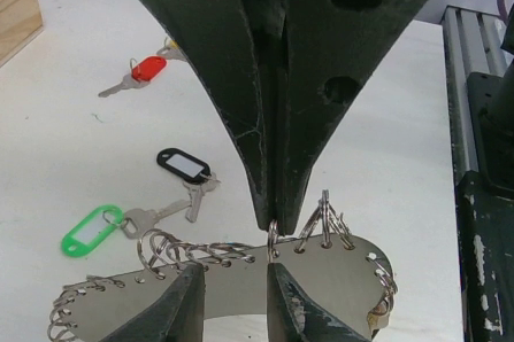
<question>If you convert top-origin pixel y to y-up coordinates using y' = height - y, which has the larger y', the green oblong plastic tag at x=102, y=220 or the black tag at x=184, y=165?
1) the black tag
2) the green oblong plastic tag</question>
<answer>1</answer>
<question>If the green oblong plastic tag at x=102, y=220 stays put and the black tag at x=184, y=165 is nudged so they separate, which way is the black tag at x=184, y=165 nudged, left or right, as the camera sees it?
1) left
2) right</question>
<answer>2</answer>
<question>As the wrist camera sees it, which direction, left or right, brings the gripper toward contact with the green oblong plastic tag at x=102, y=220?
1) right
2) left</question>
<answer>2</answer>
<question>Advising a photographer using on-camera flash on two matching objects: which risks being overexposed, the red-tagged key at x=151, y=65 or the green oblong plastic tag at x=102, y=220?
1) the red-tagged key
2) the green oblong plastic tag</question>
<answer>2</answer>
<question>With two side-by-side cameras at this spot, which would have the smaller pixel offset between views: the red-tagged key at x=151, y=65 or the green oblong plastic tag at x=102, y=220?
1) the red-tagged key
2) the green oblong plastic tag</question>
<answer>1</answer>
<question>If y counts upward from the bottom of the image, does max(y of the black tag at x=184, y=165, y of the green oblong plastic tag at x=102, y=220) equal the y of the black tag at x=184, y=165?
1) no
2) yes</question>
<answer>2</answer>
